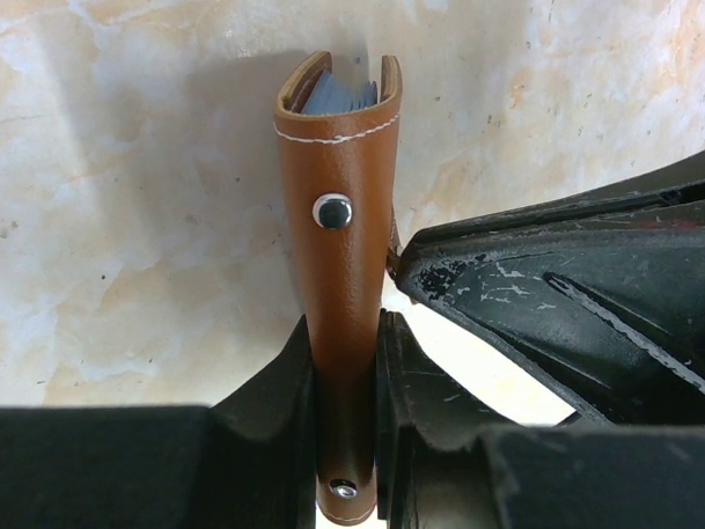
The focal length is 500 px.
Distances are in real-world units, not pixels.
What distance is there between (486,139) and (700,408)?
0.12 m

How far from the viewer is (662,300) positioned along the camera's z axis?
4.61 inches

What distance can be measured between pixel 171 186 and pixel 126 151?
0.01 meters

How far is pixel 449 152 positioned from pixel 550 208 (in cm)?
6.9

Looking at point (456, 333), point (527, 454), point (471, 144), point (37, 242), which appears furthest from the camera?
point (456, 333)

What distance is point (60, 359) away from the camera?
133mm

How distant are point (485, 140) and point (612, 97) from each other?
0.276 feet

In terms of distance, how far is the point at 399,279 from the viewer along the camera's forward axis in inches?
5.06

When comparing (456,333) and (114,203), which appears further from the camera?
(456,333)

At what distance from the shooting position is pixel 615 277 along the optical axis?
0.12 m

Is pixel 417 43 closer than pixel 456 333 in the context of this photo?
Yes

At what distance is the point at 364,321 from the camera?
0.10 meters

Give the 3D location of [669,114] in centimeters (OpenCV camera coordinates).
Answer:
(16.9, -8.0, 26.2)

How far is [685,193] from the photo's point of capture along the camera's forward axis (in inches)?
4.57

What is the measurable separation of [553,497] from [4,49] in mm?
129

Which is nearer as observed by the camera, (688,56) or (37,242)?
(37,242)

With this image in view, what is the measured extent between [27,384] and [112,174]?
0.196 feet

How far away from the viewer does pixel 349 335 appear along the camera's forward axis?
0.340ft

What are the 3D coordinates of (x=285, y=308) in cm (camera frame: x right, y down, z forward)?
(-2.2, 1.5, 16.8)

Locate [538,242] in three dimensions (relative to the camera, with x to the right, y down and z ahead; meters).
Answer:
(0.043, -0.005, 0.114)

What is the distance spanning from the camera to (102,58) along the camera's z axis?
115 mm

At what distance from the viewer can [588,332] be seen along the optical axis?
4.94 inches

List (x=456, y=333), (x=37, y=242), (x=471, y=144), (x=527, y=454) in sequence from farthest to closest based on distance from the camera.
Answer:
(x=456, y=333)
(x=471, y=144)
(x=37, y=242)
(x=527, y=454)
